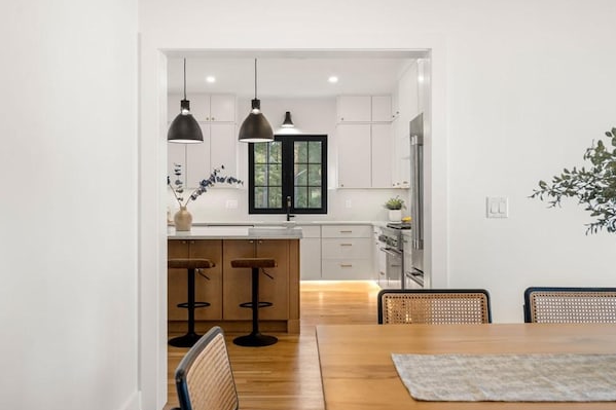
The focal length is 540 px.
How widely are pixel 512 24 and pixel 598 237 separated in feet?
4.16

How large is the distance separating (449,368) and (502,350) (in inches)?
10.1

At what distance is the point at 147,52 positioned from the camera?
2.90 metres

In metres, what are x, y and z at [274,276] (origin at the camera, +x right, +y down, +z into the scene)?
(-0.30, 0.65, 4.84)

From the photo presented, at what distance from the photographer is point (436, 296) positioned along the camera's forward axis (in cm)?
209

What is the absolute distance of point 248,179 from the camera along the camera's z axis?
25.9ft

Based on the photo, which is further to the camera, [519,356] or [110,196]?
[110,196]

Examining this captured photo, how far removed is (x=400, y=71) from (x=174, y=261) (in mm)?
3466

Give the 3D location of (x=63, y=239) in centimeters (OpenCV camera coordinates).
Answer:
(-90, 13, 198)

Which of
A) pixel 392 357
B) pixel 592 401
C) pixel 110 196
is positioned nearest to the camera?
pixel 592 401

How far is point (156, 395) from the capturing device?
2937mm

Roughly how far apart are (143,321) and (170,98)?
5.01 meters

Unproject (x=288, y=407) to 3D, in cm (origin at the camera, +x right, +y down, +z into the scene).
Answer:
(-11, 115, 305)

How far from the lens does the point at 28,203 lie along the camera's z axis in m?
1.72

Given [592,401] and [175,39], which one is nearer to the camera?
[592,401]

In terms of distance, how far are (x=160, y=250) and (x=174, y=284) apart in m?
1.89

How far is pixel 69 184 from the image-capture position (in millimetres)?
2044

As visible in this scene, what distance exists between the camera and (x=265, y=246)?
15.8 ft

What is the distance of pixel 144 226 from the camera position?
2.90 metres

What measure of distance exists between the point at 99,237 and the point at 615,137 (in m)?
1.99

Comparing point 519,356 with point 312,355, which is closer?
point 519,356

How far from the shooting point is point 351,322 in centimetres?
521

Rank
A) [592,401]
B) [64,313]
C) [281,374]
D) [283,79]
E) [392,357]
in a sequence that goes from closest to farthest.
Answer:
[592,401] → [392,357] → [64,313] → [281,374] → [283,79]
